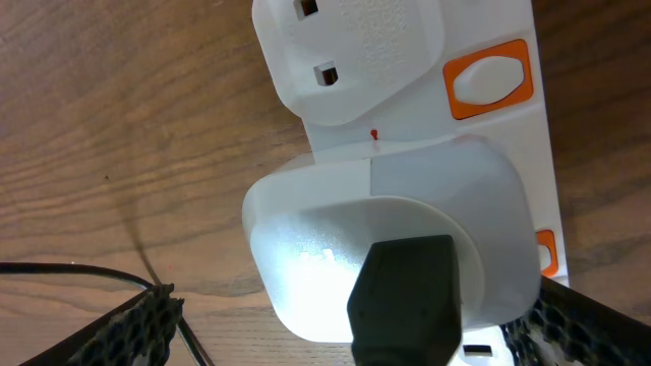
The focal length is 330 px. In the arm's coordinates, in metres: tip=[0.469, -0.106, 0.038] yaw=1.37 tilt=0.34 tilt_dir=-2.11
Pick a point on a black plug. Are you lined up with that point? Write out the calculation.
Black plug: pixel (403, 301)
Spot straight below the gripper: (321, 302)
Offset right in the image: about 0.023 m
Offset up in the image: about 0.031 m
Image right, in the arm's axes = (cos(yaw), sin(yaw)) = (cos(1.37), sin(1.37)) = (0.199, 0.980)
Image up, in the arm's axes = (-sin(yaw), cos(yaw)) = (-0.980, 0.199)
Move = offset right * image right + offset up * image up = 0.023 * (0.199, 0.980) + 0.031 * (-0.980, 0.199) = (-0.026, 0.029) m
Target = tip + move = (0.469, -0.106) + (-0.026, 0.029) = (0.443, -0.077) m
Length of the move = sqrt((-0.026)^2 + 0.029^2) = 0.039 m
Lined up (within 0.02 m)? 0.039 >= 0.02, so no
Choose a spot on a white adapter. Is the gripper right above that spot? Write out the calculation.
White adapter: pixel (405, 75)
Spot straight below the gripper: (321, 302)
Offset right in the image: about 0.017 m
Offset up in the image: about 0.062 m
Image right, in the arm's axes = (cos(yaw), sin(yaw)) = (cos(1.37), sin(1.37)) = (0.199, 0.980)
Image up, in the arm's axes = (-sin(yaw), cos(yaw)) = (-0.980, 0.199)
Move = offset right * image right + offset up * image up = 0.017 * (0.199, 0.980) + 0.062 * (-0.980, 0.199) = (-0.057, 0.029) m
Target = tip + move = (0.469, -0.106) + (-0.057, 0.029) = (0.412, -0.077) m
Length of the move = sqrt((-0.057)^2 + 0.029^2) = 0.064 m
Lined up (within 0.02 m)? 0.064 >= 0.02, so no
